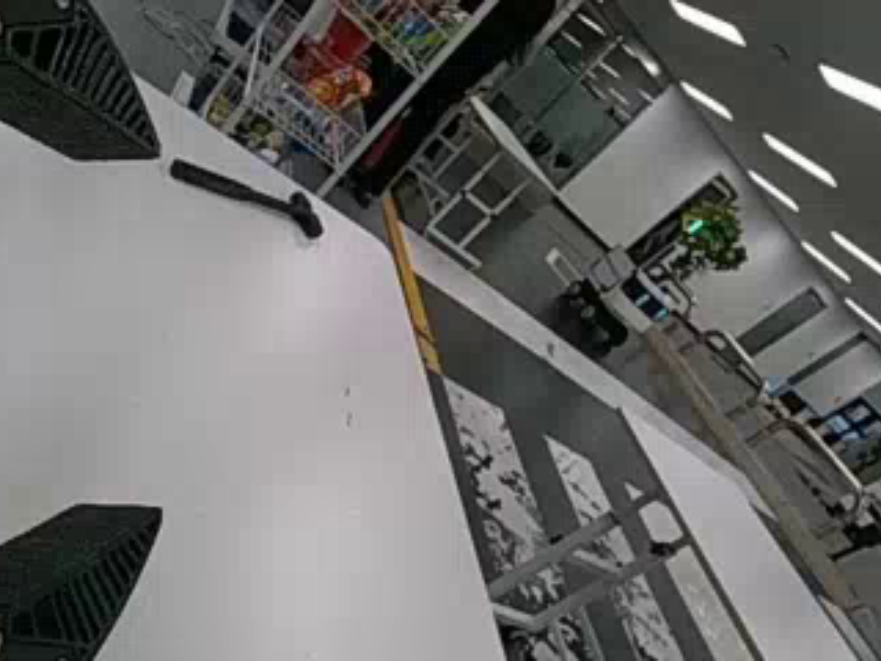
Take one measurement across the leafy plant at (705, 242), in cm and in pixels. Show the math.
Physical span ≈ 82.3 cm
Edges: (698, 206), (711, 268)
Span in the image = √((711 − 698)² + (268 − 206)²) = 63 px
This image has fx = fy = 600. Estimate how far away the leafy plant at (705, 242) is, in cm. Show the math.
Depth = focal length × physical span ÷ span in the image = 600 × 82.3 ÷ 63 = 783.8 cm
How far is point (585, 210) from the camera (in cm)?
793.1
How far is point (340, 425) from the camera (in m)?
0.548
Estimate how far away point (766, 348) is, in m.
8.588
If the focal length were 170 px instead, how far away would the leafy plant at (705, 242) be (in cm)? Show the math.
Depth = focal length × physical span ÷ span in the image = 170 × 82.3 ÷ 63 = 222.1 cm
